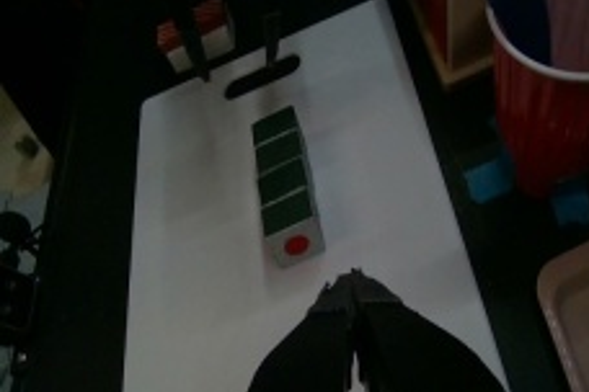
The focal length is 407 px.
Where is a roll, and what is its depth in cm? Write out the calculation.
Location: (285, 187)
Edges: (259, 192), (312, 182)
Apparent size = sqrt((312 - 259)^2 + (192 - 182)^2) = 54 px
Actual size ≈ 4.0 cm
Depth = focal length * actual size / apparent size = 407 * 4.0 / 54 = 30.1 cm
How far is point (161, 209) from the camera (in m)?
0.367
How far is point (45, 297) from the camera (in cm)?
36.4
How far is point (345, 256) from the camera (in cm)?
30.3
